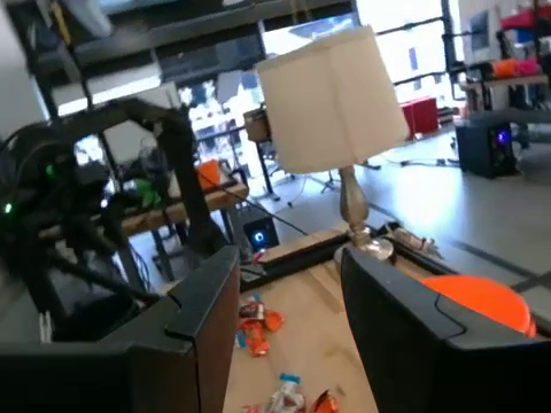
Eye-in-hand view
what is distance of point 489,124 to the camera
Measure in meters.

approximately 3.499 meters

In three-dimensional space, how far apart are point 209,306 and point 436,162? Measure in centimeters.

approximately 489.6 centimeters

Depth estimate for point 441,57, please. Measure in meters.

approximately 4.840 meters

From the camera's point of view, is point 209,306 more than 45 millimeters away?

yep

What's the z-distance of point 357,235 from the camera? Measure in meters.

approximately 0.781 meters

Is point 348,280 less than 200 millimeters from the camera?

yep

